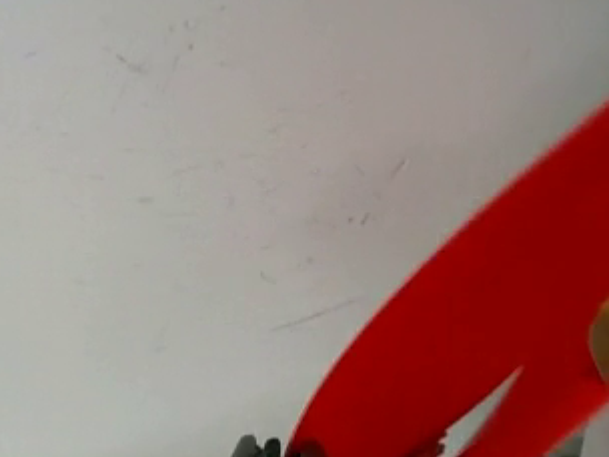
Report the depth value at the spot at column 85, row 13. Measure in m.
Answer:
0.473 meters
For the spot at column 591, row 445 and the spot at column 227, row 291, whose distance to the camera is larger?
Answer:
The spot at column 227, row 291
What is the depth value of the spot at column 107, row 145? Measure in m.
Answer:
0.497 meters
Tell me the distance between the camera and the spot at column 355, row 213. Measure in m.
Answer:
0.515 meters
